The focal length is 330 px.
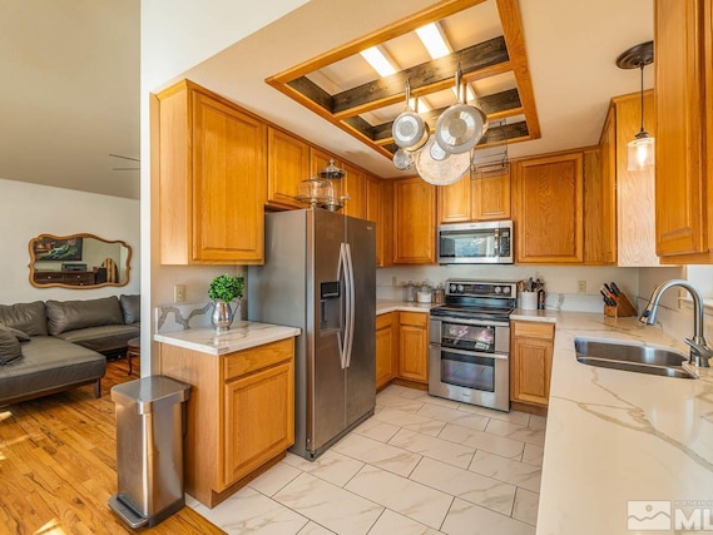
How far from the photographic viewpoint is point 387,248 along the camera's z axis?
3.83 meters

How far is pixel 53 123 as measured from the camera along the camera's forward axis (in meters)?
3.04

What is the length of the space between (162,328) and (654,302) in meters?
2.55

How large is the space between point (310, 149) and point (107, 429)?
2849mm

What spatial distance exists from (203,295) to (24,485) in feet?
4.95

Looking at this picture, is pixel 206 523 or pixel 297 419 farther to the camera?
pixel 297 419

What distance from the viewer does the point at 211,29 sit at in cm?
162

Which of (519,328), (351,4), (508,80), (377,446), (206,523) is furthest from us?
(519,328)

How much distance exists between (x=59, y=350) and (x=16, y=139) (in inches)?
85.5

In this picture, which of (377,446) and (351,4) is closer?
(351,4)

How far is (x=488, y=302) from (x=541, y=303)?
49cm

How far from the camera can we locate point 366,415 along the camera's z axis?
280 cm

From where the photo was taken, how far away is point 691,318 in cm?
180

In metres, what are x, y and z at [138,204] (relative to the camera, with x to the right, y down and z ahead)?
(-3.83, -1.10, 5.73)

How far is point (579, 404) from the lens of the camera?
3.65 ft

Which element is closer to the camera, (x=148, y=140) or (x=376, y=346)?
(x=148, y=140)

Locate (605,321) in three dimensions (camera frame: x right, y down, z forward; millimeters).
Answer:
(1941, 421, 2643)

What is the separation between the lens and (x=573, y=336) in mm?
2127

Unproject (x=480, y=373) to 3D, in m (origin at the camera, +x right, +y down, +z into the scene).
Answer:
(1.13, 0.98, 3.07)

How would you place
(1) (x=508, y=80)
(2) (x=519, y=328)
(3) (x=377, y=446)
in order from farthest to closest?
(2) (x=519, y=328), (3) (x=377, y=446), (1) (x=508, y=80)

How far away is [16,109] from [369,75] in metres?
3.09

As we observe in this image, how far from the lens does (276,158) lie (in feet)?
8.01

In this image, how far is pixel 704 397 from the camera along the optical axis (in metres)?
1.18
